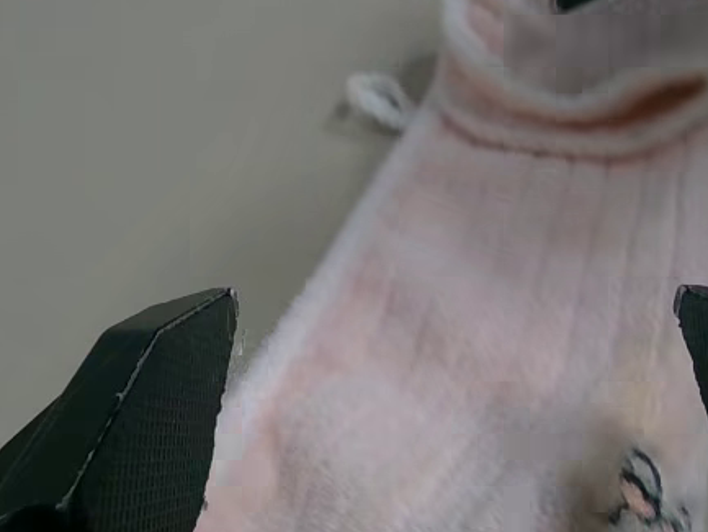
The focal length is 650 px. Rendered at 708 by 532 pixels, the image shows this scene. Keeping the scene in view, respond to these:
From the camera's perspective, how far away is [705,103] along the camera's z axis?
24.0cm

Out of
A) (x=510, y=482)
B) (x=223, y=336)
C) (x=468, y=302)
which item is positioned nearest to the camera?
(x=223, y=336)

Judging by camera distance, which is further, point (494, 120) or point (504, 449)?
point (494, 120)

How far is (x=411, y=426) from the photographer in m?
0.144

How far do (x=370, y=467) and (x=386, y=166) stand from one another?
117mm

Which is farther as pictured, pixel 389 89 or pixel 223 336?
pixel 389 89

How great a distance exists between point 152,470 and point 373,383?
8.8 cm

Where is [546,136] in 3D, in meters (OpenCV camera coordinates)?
(0.069, -0.046, 0.225)

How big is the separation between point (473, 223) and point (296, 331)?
64mm

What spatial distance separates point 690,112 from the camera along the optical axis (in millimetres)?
237

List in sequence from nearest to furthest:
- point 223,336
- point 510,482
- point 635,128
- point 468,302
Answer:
point 223,336 → point 510,482 → point 468,302 → point 635,128

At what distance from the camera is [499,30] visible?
281mm

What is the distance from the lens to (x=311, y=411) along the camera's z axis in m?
0.153

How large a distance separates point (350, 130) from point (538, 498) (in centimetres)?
17.4

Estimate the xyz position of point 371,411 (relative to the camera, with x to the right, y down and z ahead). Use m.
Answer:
(0.004, 0.034, 0.149)

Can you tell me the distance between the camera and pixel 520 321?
6.43 inches

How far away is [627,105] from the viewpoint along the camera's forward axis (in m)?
0.234

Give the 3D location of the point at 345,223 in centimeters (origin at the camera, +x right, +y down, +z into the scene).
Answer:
(-0.3, -1.4, 21.9)

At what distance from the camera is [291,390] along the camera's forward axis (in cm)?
16.0

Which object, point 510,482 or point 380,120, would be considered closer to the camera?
point 510,482

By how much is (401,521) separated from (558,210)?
0.109 meters

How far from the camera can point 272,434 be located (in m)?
0.151

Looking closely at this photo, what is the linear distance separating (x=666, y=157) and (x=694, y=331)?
146 mm
